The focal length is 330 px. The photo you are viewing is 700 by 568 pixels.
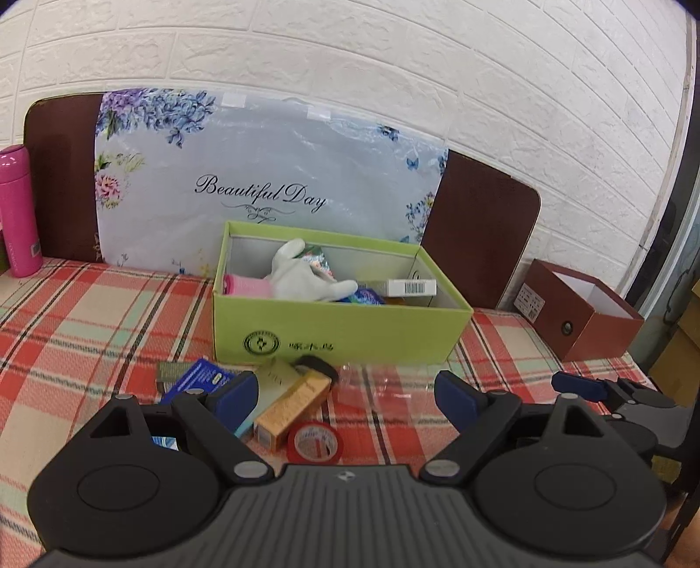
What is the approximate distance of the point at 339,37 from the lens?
0.318 metres

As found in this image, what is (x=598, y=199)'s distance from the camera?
514 mm

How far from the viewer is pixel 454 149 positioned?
428 mm

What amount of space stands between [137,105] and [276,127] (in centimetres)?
18.9

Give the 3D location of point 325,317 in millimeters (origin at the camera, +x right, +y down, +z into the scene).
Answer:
(-19, 20, 302)

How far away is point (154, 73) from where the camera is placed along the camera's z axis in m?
0.293

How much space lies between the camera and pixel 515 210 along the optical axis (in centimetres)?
47.5

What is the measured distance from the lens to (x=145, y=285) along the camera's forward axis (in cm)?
37.9

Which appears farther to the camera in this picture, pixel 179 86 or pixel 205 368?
pixel 179 86

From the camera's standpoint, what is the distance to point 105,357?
26.4cm

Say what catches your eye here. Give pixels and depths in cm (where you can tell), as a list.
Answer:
- white glove (302,275): 35.2 cm
- white barcode box (410,286): 37.9 cm
- open brown box (582,315): 43.0 cm
- lime-green box (341,332): 32.0 cm
- clear plastic cup (376,389)
- red tape roll (314,441): 25.2 cm

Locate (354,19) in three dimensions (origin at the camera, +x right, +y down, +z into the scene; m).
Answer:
(0.012, -0.355, 0.305)

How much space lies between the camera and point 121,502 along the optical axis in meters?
0.041

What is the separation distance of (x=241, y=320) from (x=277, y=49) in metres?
0.333

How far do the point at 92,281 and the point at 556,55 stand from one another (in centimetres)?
80.3

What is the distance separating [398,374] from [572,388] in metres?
0.197

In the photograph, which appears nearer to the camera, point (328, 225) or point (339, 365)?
point (339, 365)
